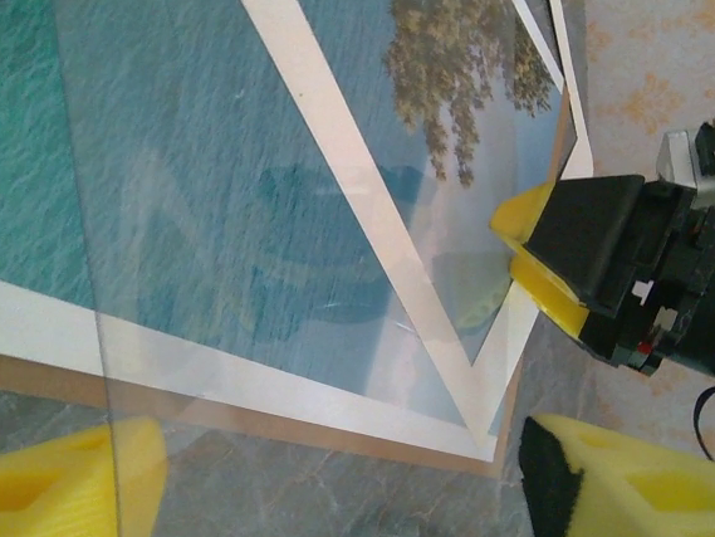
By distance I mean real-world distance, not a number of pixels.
Measured point to point, the spot at pixel column 174, row 223 and the spot at pixel column 636, row 179 are 20 cm apart.
A string stretched from the spot at pixel column 468, row 463 to the spot at pixel column 57, row 53 would measure 29 cm.
Looking through the camera, the spot at pixel column 468, row 463 is about 30 cm away.
For the spot at pixel column 174, row 223 versus the spot at pixel column 636, row 179, the deeper object is the spot at pixel column 636, row 179.
The camera's distance to the spot at pixel column 509, row 386 comes out to 34 cm.
In this image, the depth of the spot at pixel column 57, row 53 is roughly 12 cm.
The estimated depth of the spot at pixel column 6, row 376 from the camera is 12 cm.
